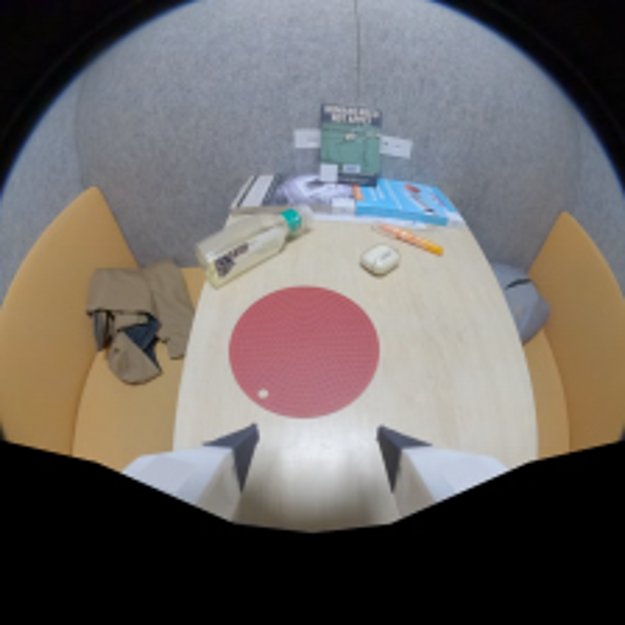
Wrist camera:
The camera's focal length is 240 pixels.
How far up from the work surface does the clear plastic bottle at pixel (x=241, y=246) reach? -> It's 55 millimeters tall.
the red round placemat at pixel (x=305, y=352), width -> About 170 millimeters, judging by the image.
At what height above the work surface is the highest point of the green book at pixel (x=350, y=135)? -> Its top is 215 millimeters up.
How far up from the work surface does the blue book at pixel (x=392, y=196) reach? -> I'd say 28 millimeters.
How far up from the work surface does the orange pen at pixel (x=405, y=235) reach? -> It stands 16 millimeters high.
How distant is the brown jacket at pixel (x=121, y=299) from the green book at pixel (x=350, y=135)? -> My estimate is 738 millimeters.
